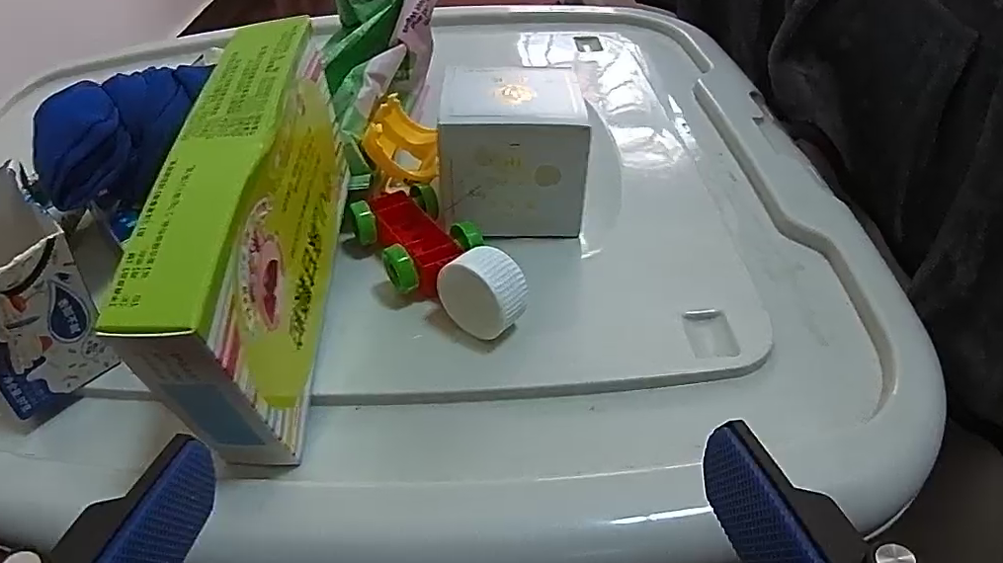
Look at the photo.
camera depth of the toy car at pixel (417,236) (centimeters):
26
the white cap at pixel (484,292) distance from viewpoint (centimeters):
22
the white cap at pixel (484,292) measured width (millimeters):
34
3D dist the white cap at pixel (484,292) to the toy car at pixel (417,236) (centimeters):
5
